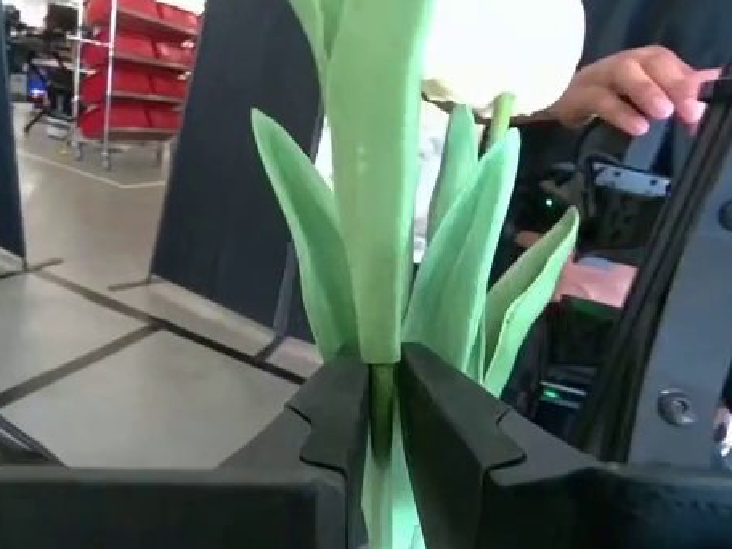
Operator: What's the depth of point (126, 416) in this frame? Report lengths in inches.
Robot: The depth is 64.5 inches.
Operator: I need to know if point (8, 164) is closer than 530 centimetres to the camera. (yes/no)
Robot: yes
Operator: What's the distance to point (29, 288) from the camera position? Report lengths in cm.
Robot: Somewhere near 229.1 centimetres.
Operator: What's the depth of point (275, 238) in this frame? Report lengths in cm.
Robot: Estimated at 228.4 centimetres.
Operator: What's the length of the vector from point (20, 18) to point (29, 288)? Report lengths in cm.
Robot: 361.9 centimetres or so.
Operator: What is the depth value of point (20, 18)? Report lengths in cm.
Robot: 451.5 centimetres.
